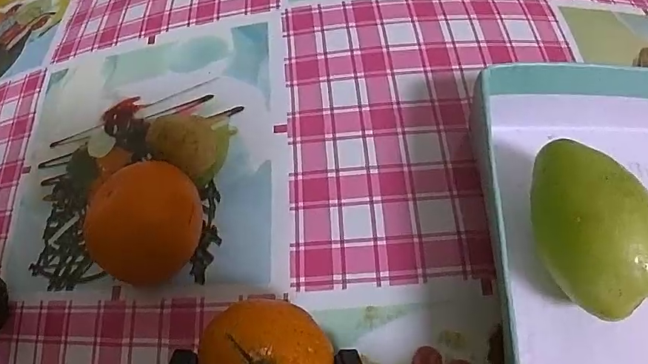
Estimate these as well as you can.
Input: If the tangerine seen at (141, 227) were slid straight toward the green mango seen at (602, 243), would it move right or left across the image?
[1] right
[2] left
Output: [1]
Input: Was the camera aimed too far left to have the green mango centred?
[1] yes
[2] no
Output: [1]
